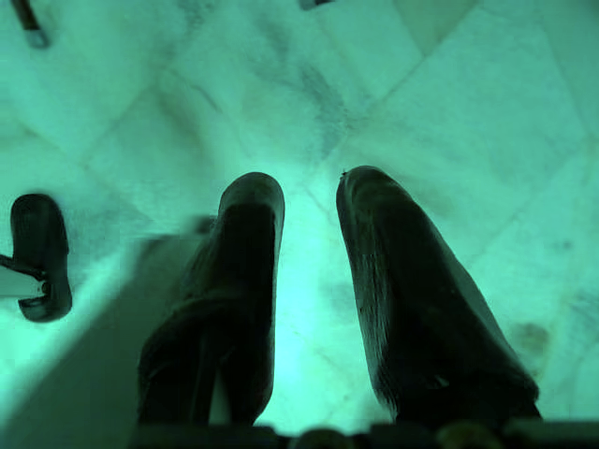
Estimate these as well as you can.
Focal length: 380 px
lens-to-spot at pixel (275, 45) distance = 0.573 m.
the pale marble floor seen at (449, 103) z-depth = 0.613 m.
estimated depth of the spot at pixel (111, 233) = 0.596 m.
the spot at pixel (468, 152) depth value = 0.626 m.
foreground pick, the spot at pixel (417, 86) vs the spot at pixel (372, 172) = The spot at pixel (372, 172).
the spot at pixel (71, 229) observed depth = 0.592 m.
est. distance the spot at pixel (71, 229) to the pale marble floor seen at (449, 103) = 0.635 m.
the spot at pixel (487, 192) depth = 0.637 m.
